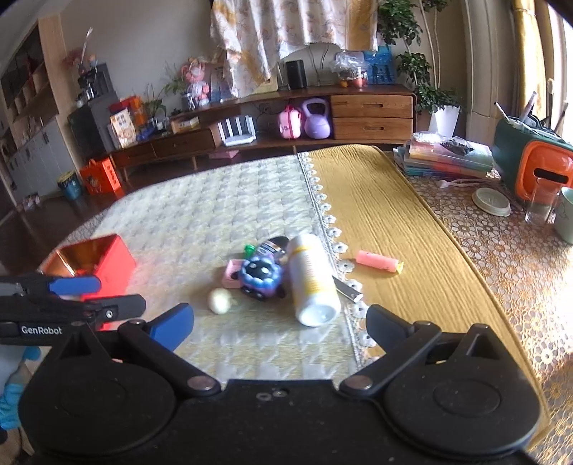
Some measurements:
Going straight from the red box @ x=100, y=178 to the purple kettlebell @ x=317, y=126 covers 6.6 ft.
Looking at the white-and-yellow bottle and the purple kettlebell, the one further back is the purple kettlebell.
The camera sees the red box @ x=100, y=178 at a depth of 6.7 ft.
